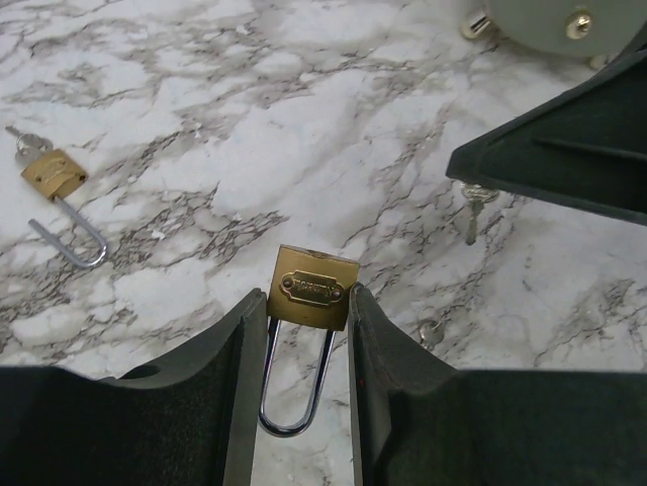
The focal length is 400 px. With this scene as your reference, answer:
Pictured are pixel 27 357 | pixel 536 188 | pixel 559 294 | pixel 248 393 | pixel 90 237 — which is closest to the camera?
pixel 248 393

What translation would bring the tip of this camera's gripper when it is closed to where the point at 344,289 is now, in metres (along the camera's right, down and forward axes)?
(0.013, -0.004, -0.010)

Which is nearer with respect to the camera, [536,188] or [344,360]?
[536,188]

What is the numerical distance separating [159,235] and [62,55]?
0.171 m

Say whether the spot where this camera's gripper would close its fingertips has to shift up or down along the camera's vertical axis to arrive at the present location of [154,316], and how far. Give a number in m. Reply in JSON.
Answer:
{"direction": "down", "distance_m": 0.025}

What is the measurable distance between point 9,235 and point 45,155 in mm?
57

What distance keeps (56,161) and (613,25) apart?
482mm

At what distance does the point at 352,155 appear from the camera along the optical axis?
0.329 meters

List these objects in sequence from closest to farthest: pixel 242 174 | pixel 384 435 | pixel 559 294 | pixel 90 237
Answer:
pixel 384 435 < pixel 90 237 < pixel 242 174 < pixel 559 294

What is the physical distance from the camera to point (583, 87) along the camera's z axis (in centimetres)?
15.4

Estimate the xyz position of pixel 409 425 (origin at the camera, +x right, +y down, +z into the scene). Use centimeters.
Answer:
(1.2, 2.5, 5.5)

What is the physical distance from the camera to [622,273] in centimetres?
34.6

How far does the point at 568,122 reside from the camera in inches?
6.32

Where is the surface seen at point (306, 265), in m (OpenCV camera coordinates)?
(-0.007, 0.006, 0.138)

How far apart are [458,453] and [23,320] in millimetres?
277

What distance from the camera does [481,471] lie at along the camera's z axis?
0.132 feet

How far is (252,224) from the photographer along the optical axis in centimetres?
29.0

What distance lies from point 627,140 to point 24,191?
1.117 feet

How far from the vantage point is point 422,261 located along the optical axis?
30.8 cm

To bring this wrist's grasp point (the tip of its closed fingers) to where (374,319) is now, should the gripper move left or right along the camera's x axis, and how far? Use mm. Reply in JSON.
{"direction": "right", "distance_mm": 20}

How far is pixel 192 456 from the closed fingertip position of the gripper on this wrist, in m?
0.089

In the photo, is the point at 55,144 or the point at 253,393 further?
the point at 55,144

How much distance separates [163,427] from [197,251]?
23.6 centimetres

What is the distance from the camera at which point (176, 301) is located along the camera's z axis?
26.0 cm

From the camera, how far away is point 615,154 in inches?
6.00

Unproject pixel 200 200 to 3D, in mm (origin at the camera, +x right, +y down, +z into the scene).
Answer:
(-92, -34, 288)

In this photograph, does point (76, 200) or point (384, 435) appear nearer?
point (384, 435)
